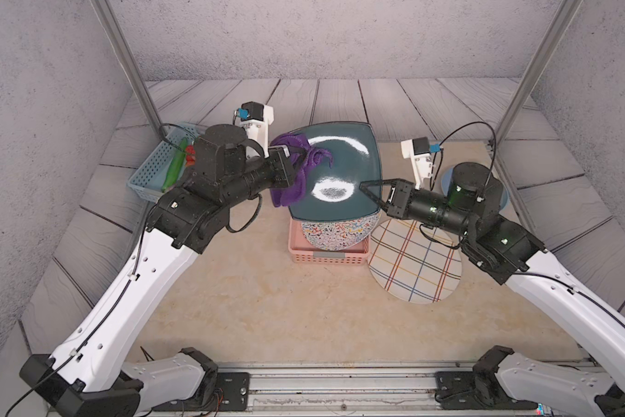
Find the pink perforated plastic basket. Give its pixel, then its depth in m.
(300, 248), 0.970 m
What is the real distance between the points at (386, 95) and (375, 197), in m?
0.584
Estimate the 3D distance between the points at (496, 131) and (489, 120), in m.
0.054
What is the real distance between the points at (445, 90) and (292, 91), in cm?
48.8
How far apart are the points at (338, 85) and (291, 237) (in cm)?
50.3
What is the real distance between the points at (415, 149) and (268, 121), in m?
0.258
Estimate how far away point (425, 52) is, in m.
1.016
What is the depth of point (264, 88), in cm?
110.2
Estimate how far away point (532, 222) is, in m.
1.078
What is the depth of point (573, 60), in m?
0.917
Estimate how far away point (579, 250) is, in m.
0.899
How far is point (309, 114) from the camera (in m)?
1.183
